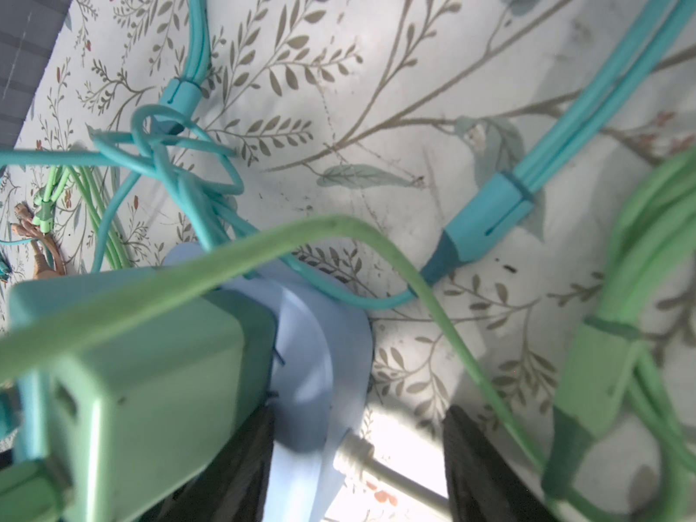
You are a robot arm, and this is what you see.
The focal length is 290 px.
sensor-to-spot at column 195, row 353 distance: 75 mm
distance the spot at column 218, row 87 to the spot at column 331, row 177: 81 mm
distance from the spot at column 511, row 76 to the spot at column 694, row 456: 96 mm
point-to-point distance the spot at column 681, row 383–the spot at column 369, row 283: 85 mm
depth to the spot at column 694, row 456: 64 mm
